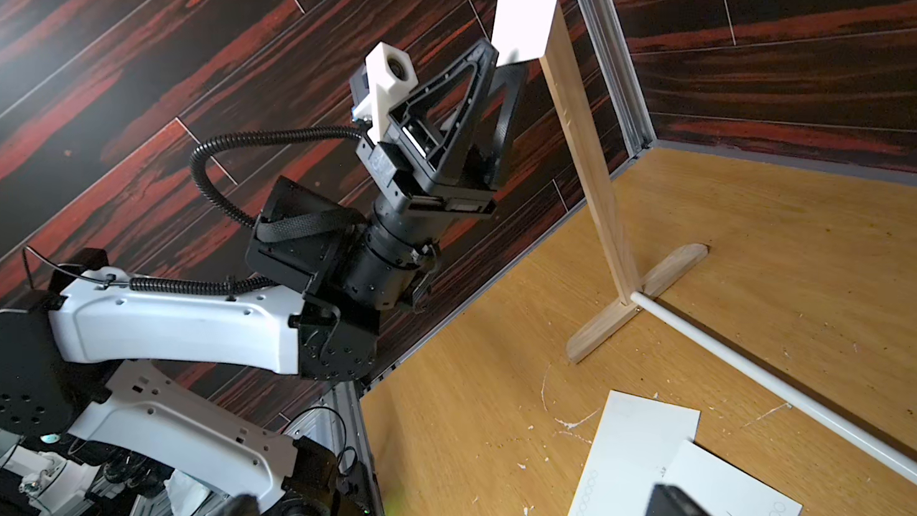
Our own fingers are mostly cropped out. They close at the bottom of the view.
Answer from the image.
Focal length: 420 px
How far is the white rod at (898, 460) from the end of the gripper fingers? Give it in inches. 16.1 inches.
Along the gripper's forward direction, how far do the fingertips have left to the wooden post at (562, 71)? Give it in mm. 327 millimeters.
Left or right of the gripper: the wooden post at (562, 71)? Right.
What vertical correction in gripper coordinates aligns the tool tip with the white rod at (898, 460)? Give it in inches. Down 6.6 inches.
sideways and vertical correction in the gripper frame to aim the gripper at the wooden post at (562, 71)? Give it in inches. Right 3.7 inches, up 2.9 inches.
